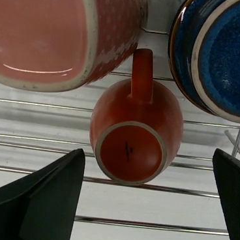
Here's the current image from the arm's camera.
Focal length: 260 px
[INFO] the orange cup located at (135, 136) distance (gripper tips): 1.7 centimetres
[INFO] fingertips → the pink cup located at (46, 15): 9.2 centimetres
